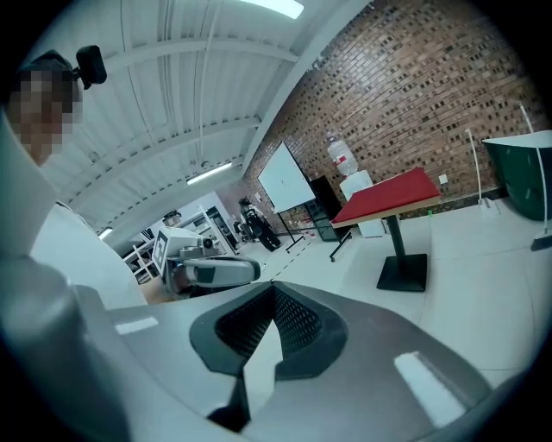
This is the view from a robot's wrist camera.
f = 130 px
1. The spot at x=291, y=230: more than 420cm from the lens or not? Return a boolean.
False
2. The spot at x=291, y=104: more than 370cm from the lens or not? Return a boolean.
False
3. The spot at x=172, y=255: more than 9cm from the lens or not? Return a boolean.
True
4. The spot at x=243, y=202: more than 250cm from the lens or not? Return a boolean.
True
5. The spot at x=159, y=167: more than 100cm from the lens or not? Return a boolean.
True
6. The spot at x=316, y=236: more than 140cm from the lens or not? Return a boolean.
True
